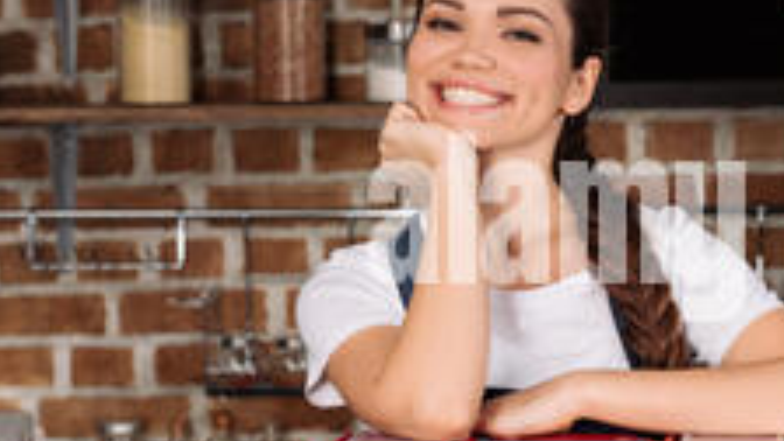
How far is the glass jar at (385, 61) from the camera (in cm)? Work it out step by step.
Endpoints: (388, 19), (382, 103)
Actual size ≈ 13.6 cm
Apparent size = sqrt((388 - 382)^2 + (103 - 19)^2) = 84 px
Focal length ≈ 1760 px
Distance from the camera = focal length * actual size / apparent size = 1760 * 13.6 / 84 = 285.0 cm
